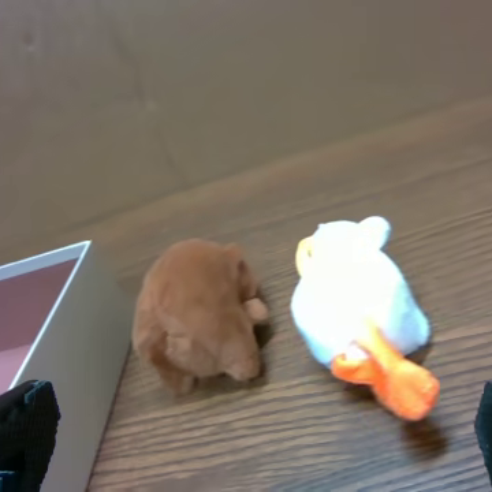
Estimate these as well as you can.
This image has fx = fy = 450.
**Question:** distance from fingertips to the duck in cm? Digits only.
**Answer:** 17.4

